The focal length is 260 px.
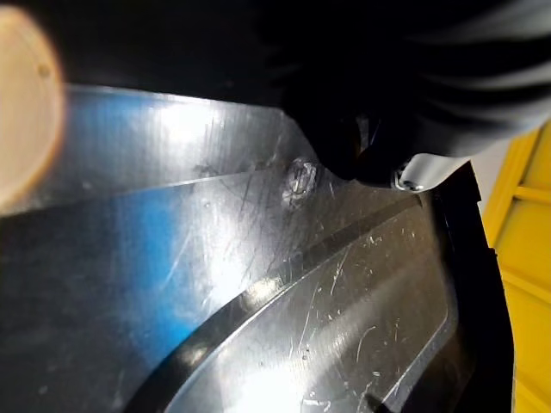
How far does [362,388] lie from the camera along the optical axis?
0.380ft

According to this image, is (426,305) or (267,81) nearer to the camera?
(267,81)

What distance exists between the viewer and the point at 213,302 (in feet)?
0.215

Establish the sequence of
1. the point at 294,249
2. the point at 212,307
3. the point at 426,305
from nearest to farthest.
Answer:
the point at 212,307, the point at 294,249, the point at 426,305

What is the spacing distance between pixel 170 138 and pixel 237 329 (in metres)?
0.054

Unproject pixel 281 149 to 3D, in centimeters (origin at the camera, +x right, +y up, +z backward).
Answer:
(0.0, 2.1, -8.5)

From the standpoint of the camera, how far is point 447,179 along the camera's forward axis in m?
0.164

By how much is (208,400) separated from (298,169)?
0.238ft

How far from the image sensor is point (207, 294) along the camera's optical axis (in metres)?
0.064

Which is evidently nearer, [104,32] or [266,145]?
[104,32]

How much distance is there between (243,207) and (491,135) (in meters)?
0.058

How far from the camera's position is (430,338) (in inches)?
6.40

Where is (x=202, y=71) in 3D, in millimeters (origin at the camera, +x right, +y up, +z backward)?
(-20, 35, -63)

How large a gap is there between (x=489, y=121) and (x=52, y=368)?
0.099 metres

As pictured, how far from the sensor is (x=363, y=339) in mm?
119

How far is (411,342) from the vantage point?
146mm

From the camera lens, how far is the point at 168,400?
0.063 meters

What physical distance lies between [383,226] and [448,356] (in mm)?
113

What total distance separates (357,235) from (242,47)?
0.087m

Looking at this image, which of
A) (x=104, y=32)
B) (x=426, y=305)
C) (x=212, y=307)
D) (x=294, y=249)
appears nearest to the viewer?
(x=104, y=32)

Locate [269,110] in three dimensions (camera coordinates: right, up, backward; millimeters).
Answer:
(-4, 35, -87)

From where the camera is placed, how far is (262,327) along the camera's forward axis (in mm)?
81

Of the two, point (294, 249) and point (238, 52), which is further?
point (294, 249)
